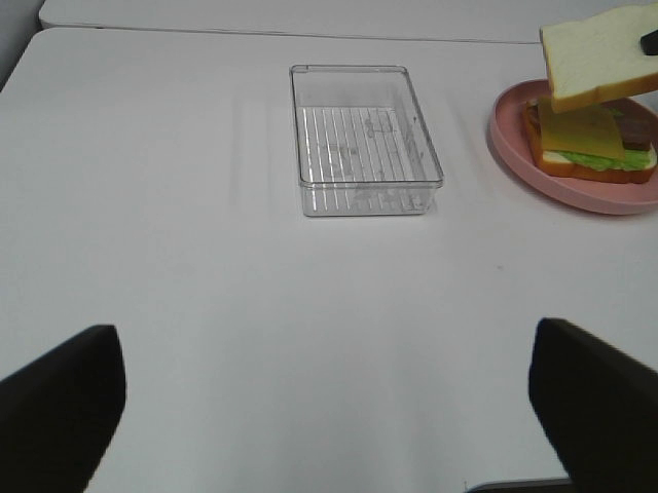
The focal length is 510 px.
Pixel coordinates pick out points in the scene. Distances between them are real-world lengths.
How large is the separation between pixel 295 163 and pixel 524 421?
12.44 inches

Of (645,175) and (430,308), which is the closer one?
(430,308)

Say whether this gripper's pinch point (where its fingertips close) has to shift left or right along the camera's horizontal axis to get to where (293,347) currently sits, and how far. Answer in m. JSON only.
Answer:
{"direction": "left", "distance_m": 0.026}

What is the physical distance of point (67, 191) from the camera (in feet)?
1.579

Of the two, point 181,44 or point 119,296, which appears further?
point 181,44

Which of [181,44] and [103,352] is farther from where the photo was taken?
[181,44]

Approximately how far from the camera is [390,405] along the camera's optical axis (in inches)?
14.55

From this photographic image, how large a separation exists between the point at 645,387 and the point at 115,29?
2.404 ft

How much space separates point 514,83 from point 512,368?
40.6 cm

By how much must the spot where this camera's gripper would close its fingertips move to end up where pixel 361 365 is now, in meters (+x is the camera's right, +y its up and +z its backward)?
(0.027, -0.076, -0.268)

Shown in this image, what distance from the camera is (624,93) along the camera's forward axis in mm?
476

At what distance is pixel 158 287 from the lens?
0.421 meters

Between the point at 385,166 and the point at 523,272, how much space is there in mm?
174

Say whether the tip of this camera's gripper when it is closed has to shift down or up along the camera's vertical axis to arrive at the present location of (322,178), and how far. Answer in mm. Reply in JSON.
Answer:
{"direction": "up", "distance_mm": 79}

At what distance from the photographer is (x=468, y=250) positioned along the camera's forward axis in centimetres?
47.1

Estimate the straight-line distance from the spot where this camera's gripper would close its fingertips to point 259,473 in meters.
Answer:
0.253

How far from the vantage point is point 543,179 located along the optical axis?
0.511m

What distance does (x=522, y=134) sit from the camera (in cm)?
58.2

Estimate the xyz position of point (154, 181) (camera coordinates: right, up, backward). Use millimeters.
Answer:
(-168, 42, -499)

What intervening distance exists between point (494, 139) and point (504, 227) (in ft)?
0.399

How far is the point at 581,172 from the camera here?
1.750 ft

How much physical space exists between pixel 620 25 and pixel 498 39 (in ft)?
0.809

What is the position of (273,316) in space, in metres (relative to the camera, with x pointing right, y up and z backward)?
(-0.043, -0.075, -0.410)

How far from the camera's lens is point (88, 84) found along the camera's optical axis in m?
0.591

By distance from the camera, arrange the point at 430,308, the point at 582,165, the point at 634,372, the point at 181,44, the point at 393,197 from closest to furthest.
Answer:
the point at 634,372 < the point at 430,308 < the point at 393,197 < the point at 582,165 < the point at 181,44

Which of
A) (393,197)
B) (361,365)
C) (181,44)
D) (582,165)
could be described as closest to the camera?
(361,365)

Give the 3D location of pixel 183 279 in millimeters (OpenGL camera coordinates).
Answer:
(-120, -47, -427)
